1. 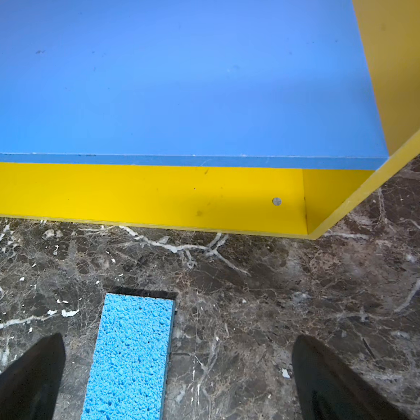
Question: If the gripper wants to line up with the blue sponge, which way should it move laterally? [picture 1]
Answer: left

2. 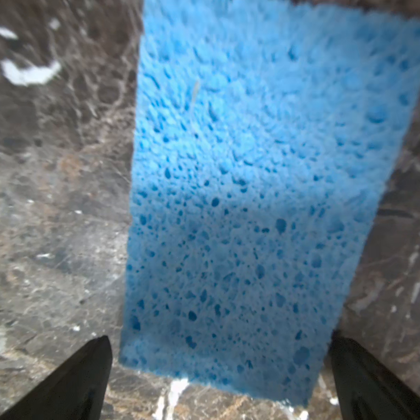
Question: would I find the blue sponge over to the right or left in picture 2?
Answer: right

